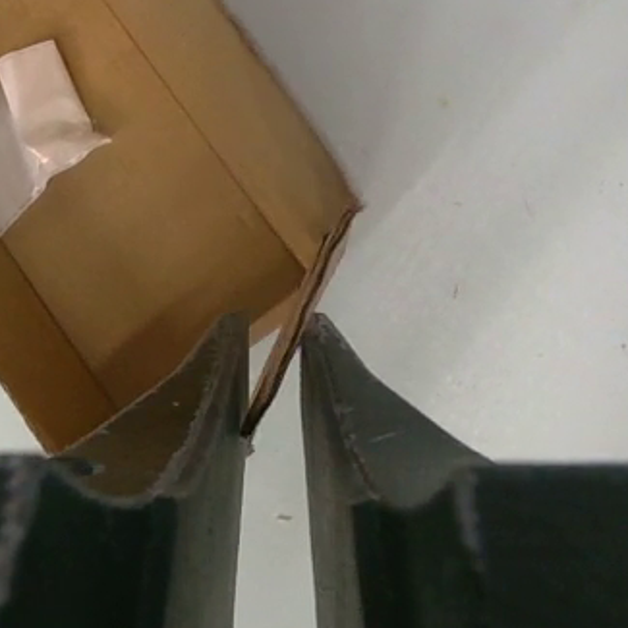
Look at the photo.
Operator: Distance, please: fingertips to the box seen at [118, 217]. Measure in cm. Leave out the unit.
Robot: 16
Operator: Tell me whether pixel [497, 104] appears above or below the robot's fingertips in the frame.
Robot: above
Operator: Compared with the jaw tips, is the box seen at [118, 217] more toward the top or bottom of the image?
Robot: top
